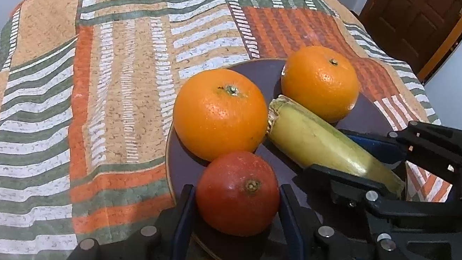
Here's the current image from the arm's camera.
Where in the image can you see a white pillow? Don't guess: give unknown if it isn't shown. unknown
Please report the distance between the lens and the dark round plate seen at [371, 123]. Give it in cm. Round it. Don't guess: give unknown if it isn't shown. Roughly 18 cm.
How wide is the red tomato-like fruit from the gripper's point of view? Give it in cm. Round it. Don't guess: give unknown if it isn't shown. Roughly 4 cm.
